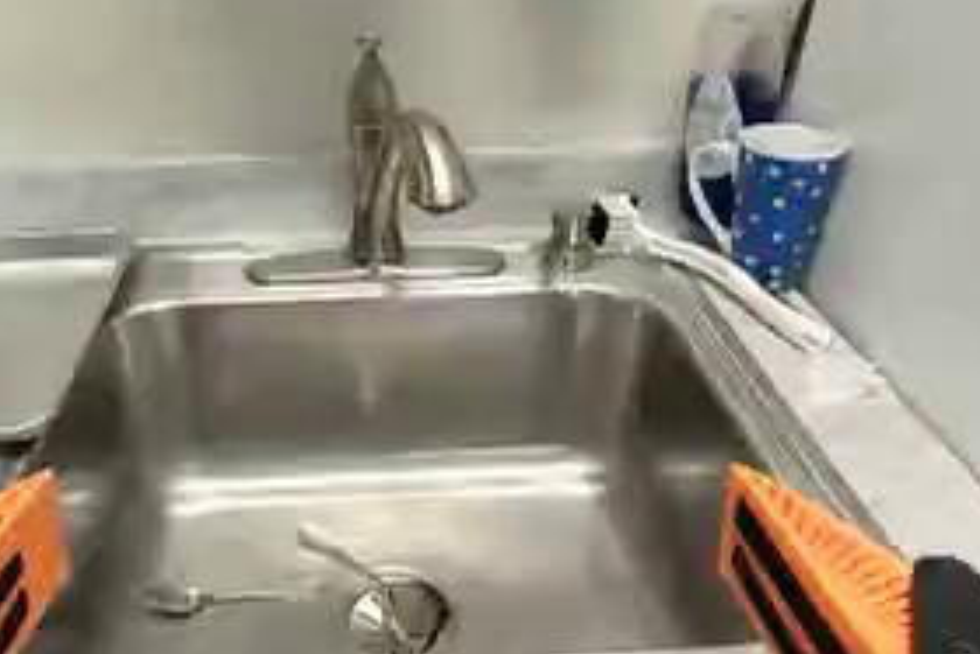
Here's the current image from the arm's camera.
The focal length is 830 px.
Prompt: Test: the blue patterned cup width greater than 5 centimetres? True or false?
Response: true

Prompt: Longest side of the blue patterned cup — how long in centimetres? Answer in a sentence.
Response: Measured end to end, the blue patterned cup is approximately 14 centimetres.

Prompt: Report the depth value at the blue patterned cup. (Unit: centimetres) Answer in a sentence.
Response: The distance from the camera to the blue patterned cup is 74 centimetres.

